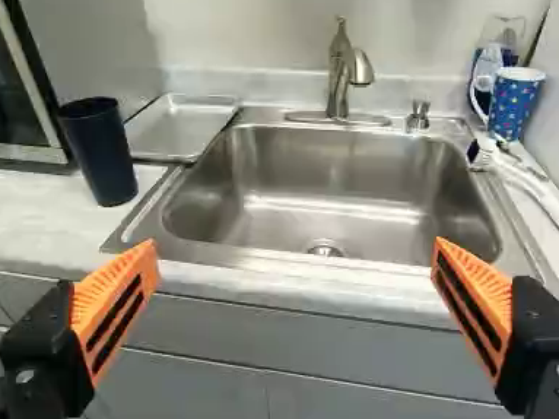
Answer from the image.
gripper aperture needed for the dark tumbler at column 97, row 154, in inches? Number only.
3.0
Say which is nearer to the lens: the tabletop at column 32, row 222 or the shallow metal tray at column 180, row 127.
tabletop
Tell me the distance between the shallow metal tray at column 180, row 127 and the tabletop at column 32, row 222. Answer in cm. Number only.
33.8
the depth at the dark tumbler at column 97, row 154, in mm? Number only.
507
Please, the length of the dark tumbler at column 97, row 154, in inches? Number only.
6.7
